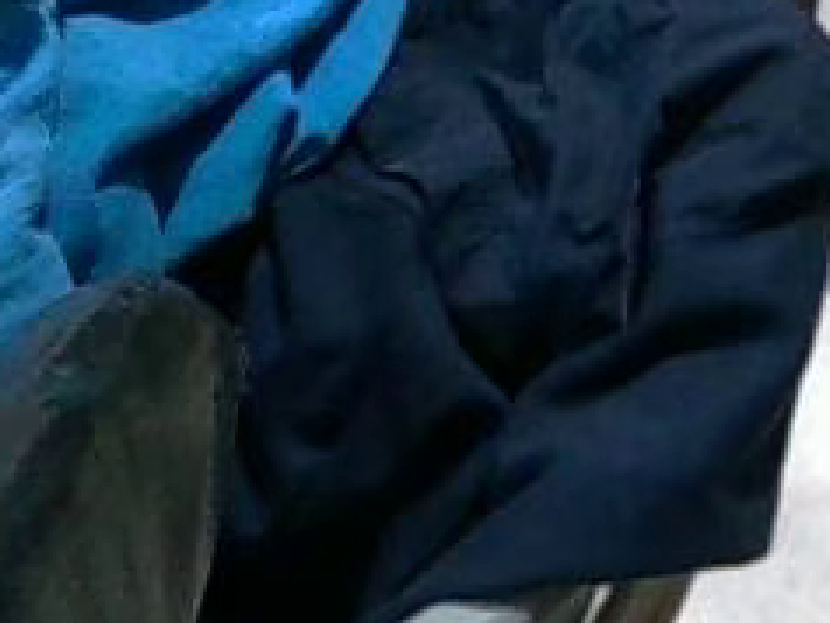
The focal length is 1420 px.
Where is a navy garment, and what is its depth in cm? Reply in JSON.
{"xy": [527, 320], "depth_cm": 31.0}
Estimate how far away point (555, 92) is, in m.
0.326
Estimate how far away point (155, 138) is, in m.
0.286
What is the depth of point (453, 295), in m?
0.311
